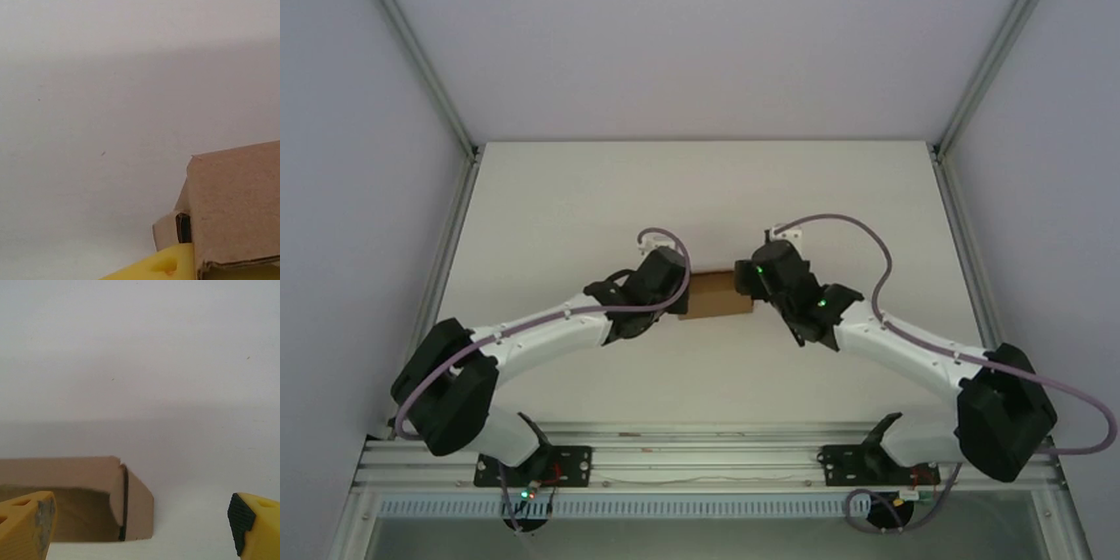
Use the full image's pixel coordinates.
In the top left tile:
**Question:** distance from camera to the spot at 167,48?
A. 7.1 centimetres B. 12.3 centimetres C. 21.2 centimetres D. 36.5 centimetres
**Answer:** C

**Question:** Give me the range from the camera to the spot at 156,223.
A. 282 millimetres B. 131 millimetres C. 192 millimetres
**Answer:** C

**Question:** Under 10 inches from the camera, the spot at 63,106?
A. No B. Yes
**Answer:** B

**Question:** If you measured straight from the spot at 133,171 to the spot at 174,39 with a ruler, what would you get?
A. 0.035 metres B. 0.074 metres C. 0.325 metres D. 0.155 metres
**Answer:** B

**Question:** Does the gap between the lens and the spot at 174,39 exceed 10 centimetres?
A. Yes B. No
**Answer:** A

